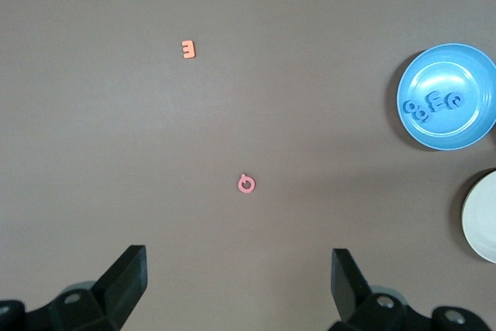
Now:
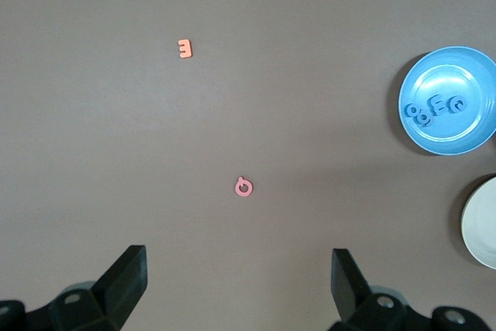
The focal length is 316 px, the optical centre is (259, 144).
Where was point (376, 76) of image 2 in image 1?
[375, 74]
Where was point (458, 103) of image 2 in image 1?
[455, 99]
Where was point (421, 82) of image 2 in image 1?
[419, 79]
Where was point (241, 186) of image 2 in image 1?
[244, 183]
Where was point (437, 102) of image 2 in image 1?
[435, 98]
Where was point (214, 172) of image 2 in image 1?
[217, 170]
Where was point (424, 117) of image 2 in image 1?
[422, 113]
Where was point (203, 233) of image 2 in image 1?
[207, 230]
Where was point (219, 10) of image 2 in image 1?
[221, 11]
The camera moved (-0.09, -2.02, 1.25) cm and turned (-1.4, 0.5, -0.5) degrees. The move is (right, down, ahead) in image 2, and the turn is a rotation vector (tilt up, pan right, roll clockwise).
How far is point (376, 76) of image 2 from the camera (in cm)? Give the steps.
Match in image 1: (375, 74)
Lens distortion: small
Corrected for the turn = (375, 74) rotated by (1.4, -0.5, 0.5) degrees = (373, 67)
Disparity in y = 67 - 76 = -9 px, too small to triangulate
Estimated depth ≈ 59.0 cm
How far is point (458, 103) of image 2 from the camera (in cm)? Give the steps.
Match in image 1: (455, 99)
Lens distortion: small
Corrected for the turn = (455, 99) rotated by (1.4, -0.5, 0.5) degrees = (452, 93)
Disparity in y = 93 - 103 = -10 px
Pixels from centre = 93 - 144 = -51 px
Depth = (focal length · move down - pixels from centre · move ahead) / disparity = (316 · (-2.02) - (-51) · 1.25) / (-10) = (-638.32 - (-63.75)) / (-10) = -574.57 / (-10) = 57.5 cm
